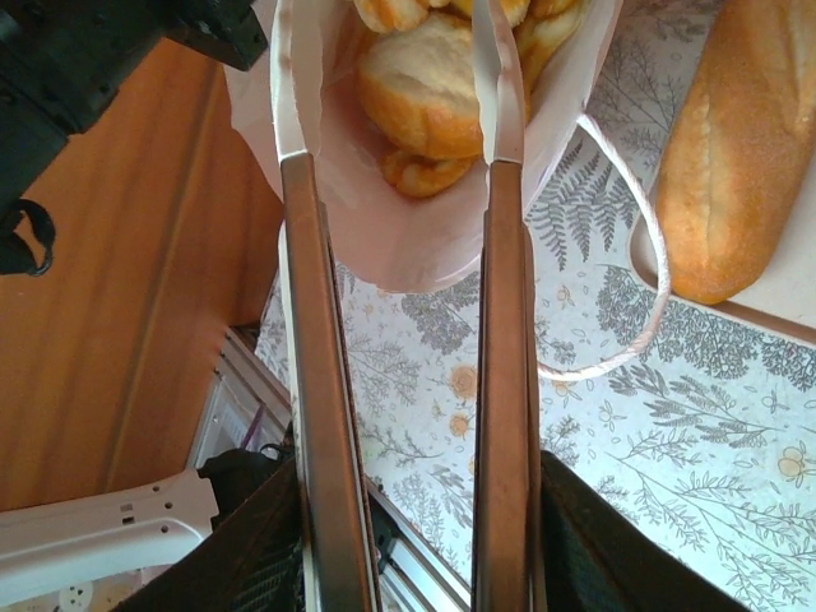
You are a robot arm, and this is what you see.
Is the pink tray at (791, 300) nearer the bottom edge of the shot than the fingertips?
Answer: no
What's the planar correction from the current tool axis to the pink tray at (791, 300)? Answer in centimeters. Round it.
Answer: right 21; down 5
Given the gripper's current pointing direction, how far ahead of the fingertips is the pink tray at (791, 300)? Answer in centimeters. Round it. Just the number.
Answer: 18
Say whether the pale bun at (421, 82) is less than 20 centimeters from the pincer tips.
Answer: no
